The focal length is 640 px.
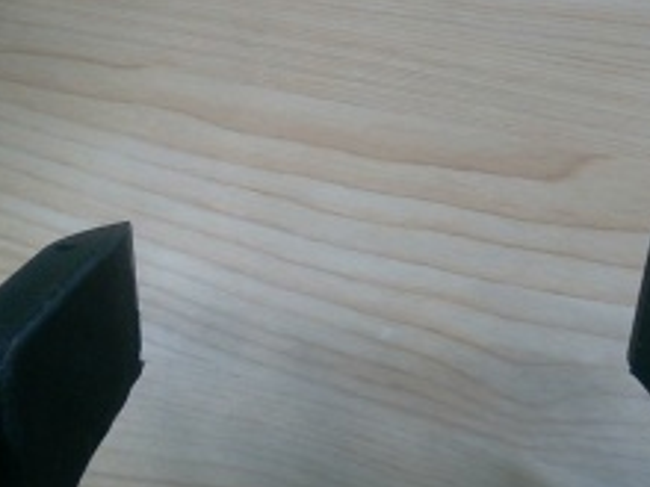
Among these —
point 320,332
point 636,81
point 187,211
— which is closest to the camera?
point 320,332

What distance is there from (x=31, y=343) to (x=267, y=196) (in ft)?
0.327

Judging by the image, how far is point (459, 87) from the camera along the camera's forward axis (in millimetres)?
186

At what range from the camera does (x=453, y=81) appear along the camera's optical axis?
7.39 inches

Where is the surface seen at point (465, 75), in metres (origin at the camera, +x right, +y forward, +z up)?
(0.042, 0.189, 0.050)

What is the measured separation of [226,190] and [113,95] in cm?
5.4

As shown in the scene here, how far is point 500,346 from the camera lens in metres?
0.135

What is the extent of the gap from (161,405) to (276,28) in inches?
5.12

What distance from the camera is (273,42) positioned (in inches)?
7.95

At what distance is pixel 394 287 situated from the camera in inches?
5.68

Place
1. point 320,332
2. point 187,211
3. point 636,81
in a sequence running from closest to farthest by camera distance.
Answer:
point 320,332 < point 187,211 < point 636,81

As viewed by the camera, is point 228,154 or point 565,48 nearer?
point 228,154

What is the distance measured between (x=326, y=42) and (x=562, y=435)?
0.441 ft

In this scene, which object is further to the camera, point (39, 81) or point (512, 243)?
point (39, 81)

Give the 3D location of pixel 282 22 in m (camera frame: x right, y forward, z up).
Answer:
(-0.014, 0.208, 0.072)

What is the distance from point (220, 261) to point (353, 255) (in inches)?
1.22

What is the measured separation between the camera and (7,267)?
0.151m

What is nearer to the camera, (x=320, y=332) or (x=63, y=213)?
(x=320, y=332)

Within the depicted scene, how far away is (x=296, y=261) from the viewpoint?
0.150 m

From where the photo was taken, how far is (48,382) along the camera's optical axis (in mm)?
70

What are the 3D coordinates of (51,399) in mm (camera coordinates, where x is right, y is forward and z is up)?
(-30, 71, -17)

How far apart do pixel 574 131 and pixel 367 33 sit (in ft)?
0.235

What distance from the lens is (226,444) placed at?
0.124 m
